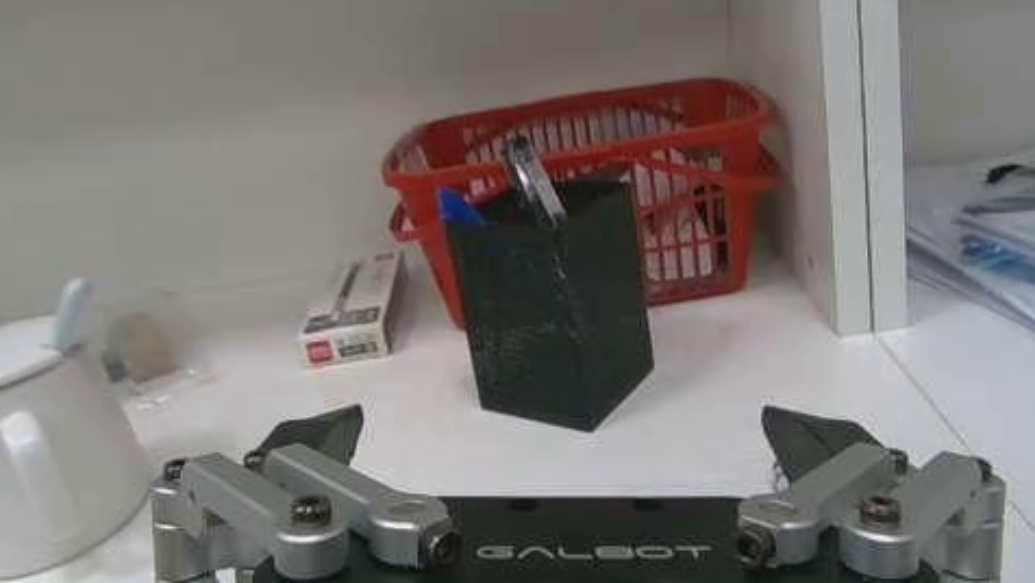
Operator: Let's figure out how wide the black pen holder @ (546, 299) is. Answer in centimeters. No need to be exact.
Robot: about 9 cm
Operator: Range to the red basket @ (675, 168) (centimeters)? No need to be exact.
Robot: about 50 cm
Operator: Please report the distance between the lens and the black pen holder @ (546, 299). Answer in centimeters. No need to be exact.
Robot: about 41 cm
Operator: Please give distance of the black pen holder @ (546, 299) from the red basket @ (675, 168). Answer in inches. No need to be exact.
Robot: about 5 in
